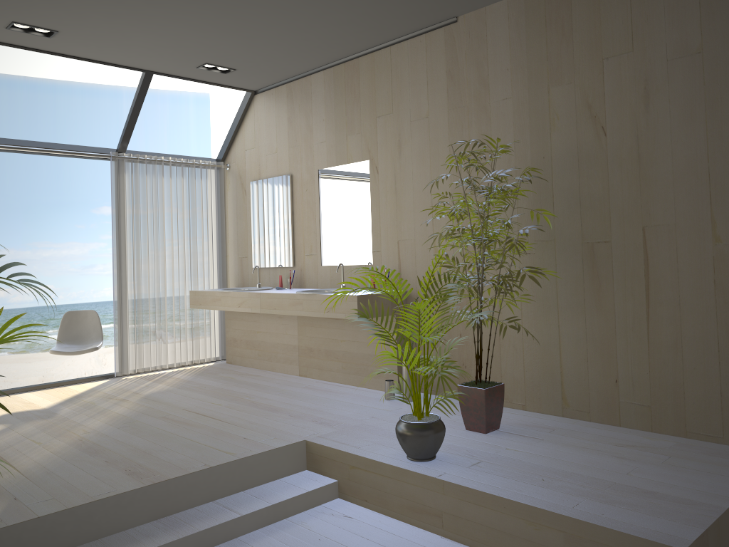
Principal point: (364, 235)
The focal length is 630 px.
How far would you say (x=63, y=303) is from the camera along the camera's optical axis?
14907mm

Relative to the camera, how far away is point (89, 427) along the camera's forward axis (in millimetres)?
4093

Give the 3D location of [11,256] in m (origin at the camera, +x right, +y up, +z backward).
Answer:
(-8.06, -0.46, -14.37)

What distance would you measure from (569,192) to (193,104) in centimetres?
1419

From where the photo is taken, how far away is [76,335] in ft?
17.6

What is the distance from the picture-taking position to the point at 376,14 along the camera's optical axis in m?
4.45

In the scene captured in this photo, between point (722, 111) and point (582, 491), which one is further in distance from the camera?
point (722, 111)

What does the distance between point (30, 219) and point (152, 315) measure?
10349mm

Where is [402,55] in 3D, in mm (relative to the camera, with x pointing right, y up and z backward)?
(298, 1411, -4930)

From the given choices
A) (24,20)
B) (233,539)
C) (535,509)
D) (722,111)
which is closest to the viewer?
(535,509)

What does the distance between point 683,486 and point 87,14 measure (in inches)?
175

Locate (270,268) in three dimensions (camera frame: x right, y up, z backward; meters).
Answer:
(-0.93, -0.32, -6.18)

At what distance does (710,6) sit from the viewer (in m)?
3.35

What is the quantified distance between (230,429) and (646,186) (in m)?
2.88

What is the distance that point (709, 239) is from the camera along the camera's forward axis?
336 centimetres

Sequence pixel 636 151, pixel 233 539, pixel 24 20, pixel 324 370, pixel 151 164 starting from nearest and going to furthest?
pixel 233 539 → pixel 636 151 → pixel 24 20 → pixel 324 370 → pixel 151 164

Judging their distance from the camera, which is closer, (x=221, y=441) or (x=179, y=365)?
(x=221, y=441)

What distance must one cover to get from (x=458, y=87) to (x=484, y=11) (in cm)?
54

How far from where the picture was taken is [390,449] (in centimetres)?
342

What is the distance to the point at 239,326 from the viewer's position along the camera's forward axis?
6.33 meters

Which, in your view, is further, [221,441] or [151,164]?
[151,164]

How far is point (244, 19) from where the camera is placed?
446 cm

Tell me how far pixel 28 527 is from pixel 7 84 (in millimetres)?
14476
